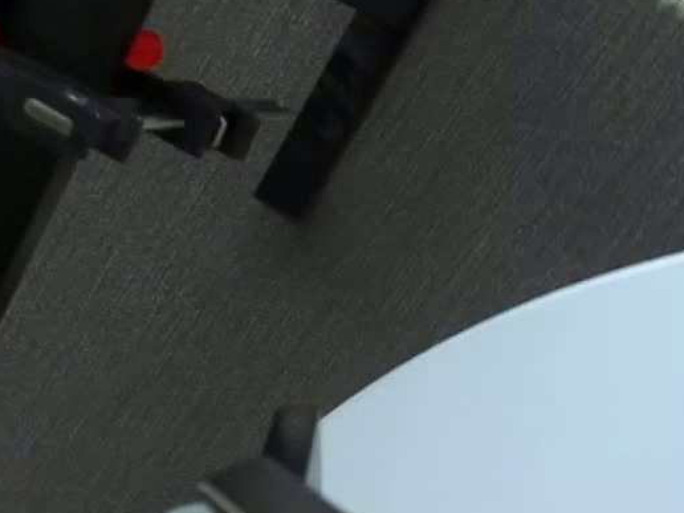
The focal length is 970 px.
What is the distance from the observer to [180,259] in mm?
1299

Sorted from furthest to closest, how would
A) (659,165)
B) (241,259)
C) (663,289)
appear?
(241,259)
(659,165)
(663,289)

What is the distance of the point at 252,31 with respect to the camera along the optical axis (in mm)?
1226

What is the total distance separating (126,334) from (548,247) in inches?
22.83

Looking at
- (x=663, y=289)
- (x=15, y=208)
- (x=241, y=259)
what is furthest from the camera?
(x=241, y=259)

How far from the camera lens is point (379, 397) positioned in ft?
1.61

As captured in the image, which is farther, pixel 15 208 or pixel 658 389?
pixel 658 389

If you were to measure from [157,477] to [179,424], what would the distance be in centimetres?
9.0

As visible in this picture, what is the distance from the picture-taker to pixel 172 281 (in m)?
1.31

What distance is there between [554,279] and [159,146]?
53.3 centimetres

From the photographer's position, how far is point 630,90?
113.2 centimetres

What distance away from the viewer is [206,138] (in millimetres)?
434

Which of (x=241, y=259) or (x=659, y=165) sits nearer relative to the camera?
(x=659, y=165)

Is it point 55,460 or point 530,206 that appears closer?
point 530,206

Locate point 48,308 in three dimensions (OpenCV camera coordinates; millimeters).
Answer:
(-403, 73, 1366)

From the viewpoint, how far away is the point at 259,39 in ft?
4.02

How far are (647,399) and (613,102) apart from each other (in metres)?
0.75

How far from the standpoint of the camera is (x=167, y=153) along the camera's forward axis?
1278 millimetres

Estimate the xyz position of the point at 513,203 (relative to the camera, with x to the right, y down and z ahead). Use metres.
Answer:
(0.211, -0.065, 1.184)

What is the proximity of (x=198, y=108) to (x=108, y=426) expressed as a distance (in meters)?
1.02

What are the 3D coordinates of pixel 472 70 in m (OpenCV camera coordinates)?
(0.157, -0.222, 1.169)

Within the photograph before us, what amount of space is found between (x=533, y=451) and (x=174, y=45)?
913mm

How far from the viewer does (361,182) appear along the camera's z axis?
1.22 meters
